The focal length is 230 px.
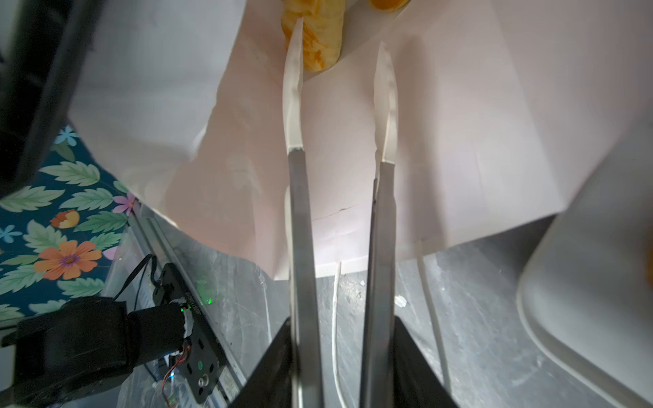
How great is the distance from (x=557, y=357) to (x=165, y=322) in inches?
16.22

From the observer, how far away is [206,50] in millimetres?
71

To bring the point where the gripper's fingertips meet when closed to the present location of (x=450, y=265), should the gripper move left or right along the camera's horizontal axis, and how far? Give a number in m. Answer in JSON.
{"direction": "right", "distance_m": 0.087}

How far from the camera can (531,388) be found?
0.490 feet

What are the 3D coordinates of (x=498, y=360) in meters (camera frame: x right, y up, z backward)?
(0.109, -0.107, -0.160)

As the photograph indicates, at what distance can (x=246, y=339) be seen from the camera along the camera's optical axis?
0.29 meters

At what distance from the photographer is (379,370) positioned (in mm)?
73

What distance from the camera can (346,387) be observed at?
0.21 m

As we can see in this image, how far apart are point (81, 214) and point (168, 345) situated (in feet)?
1.20

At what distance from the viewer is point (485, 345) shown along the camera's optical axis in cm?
16.4

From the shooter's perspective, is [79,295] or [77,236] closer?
[77,236]

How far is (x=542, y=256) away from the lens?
15.1 cm

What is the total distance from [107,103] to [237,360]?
322mm

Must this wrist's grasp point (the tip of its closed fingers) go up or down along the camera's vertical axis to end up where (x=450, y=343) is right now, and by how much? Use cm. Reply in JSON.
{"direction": "down", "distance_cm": 5.5}

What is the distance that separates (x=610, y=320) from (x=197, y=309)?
0.43 metres

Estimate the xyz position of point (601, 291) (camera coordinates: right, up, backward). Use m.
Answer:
(0.155, -0.053, -0.137)

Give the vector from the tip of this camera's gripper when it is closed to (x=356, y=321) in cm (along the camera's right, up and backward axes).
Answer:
(1.5, -5.9, -12.2)

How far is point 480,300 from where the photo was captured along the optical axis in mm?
169

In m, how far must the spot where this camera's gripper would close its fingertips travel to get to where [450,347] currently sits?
0.13

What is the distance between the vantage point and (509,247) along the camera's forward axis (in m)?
0.16

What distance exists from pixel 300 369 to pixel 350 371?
17.3cm

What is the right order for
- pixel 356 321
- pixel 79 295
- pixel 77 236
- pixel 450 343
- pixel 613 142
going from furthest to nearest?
pixel 79 295 > pixel 77 236 > pixel 356 321 > pixel 450 343 > pixel 613 142

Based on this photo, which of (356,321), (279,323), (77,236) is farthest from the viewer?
(77,236)

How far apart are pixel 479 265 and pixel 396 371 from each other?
12.8cm

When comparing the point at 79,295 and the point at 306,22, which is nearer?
the point at 306,22

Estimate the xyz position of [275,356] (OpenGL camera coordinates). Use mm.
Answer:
(-21, -48, -74)

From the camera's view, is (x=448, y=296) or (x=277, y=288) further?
(x=277, y=288)
